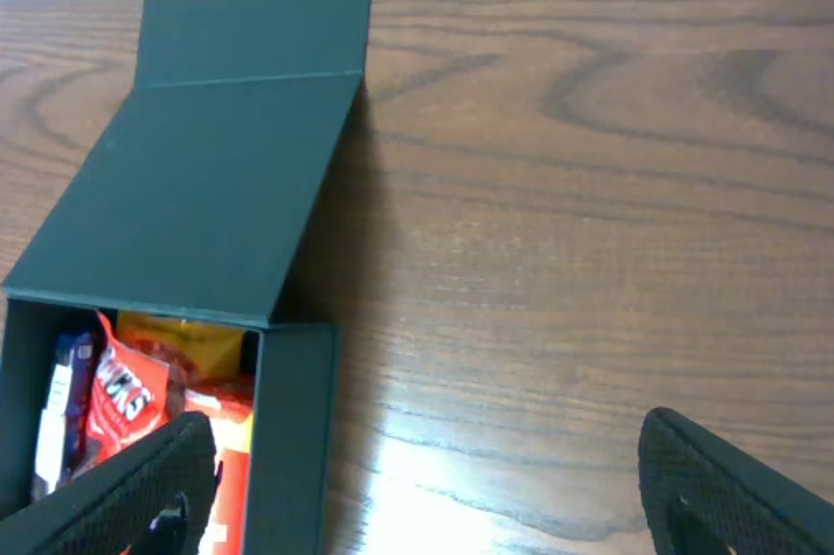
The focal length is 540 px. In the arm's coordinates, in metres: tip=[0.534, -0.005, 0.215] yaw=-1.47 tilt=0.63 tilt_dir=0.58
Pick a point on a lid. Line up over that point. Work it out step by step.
Lid: pixel (169, 233)
Spot straight below the gripper: (544, 362)
Offset right in the picture: about -0.213 m
Offset up in the picture: about 0.073 m
Picture right, in the arm's axes = (cos(yaw), sin(yaw)) = (cos(-1.47), sin(-1.47)) = (0.101, -0.995)
Picture up, in the arm's axes = (-sin(yaw), cos(yaw)) = (0.995, 0.101)
Move = offset right * picture right + offset up * picture up = -0.213 * (0.101, -0.995) + 0.073 * (0.995, 0.101) = (0.051, 0.219) m
New position = tip + move = (0.534, -0.005) + (0.051, 0.219) = (0.585, 0.214) m
Length of the move = sqrt(0.051^2 + 0.219^2) = 0.225 m
Already lined up (within 0.02 m)? 0.225 >= 0.02, so no
